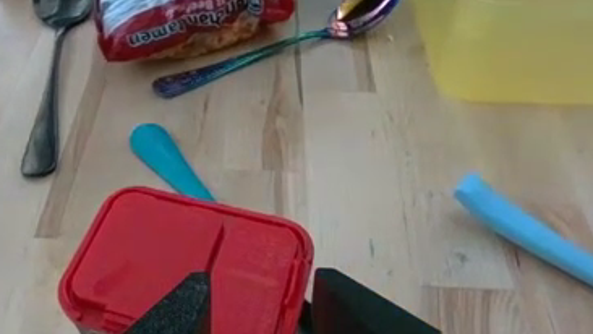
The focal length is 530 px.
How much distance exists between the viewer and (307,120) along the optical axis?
11.86 inches

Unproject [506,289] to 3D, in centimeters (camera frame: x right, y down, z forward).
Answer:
(8.9, 5.3, 23.9)

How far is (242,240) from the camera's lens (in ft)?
0.483

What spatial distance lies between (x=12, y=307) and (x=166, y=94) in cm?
15.0

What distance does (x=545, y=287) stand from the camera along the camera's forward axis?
241 mm

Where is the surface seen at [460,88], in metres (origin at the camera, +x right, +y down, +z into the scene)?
(0.090, -0.044, 0.315)

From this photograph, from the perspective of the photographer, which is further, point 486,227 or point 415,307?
point 486,227

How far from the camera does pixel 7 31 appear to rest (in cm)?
34.2

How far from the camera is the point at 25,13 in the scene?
0.358 m

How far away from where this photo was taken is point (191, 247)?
144 millimetres

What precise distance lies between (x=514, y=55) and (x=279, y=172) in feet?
0.442

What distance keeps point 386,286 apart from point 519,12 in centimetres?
14.5

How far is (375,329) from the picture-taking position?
7.8 centimetres

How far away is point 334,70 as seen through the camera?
0.333 metres

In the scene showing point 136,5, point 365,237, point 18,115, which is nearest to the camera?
point 365,237

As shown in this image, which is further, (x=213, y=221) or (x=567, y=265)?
(x=567, y=265)

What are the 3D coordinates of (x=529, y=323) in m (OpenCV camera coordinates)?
(0.095, 0.065, 0.228)

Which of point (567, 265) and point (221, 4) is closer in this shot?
point (567, 265)

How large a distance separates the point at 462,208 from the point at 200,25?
0.573 ft

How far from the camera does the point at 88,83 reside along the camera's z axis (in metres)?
0.311

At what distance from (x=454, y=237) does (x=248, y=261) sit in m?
0.141

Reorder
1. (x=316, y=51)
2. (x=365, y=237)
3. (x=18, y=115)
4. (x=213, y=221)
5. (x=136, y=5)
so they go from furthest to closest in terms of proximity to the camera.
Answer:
1. (x=316, y=51)
2. (x=136, y=5)
3. (x=18, y=115)
4. (x=365, y=237)
5. (x=213, y=221)

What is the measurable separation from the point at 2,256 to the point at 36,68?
14.3 cm
